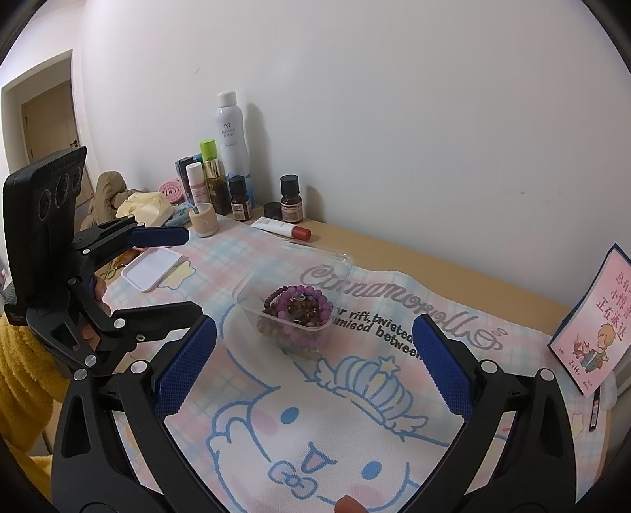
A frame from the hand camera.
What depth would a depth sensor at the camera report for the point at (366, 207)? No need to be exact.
39 centimeters
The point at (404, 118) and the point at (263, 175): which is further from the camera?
the point at (263, 175)
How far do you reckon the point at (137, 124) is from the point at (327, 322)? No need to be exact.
98 centimeters
